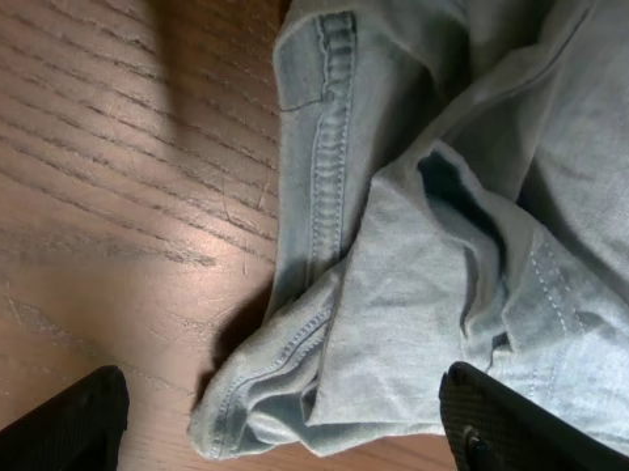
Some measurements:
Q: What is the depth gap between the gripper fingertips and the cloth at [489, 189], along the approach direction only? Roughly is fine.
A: Roughly 3 cm ahead of the tips.
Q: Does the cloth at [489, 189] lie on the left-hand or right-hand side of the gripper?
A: From what I can see, right.
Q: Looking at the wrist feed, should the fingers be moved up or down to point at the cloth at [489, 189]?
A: Up, as the camera sees it.
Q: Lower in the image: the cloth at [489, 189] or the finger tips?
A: The finger tips are lower in the image.
